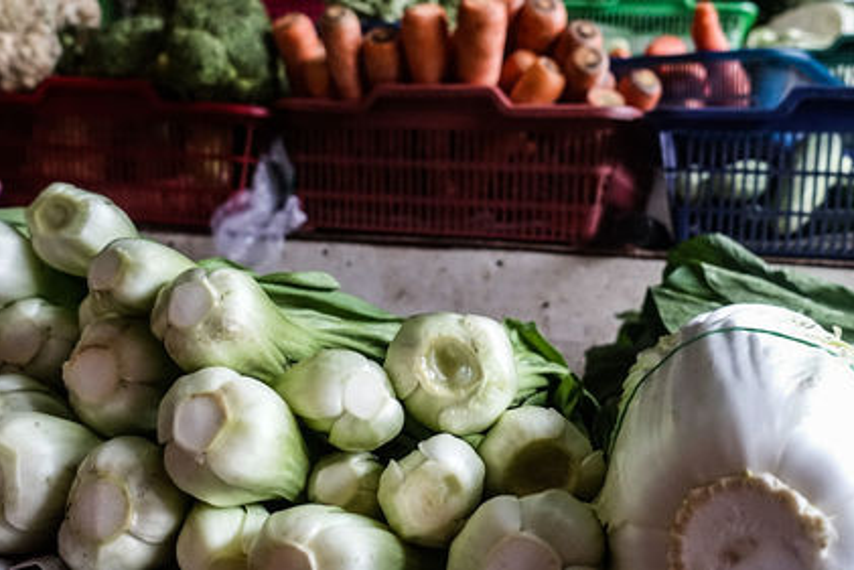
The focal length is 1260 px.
The carrot near 297,45 and the blue plastic crate near 729,78 sit about 0.46 m from each other.
The carrot near 297,45 has a width of 0.04 m.
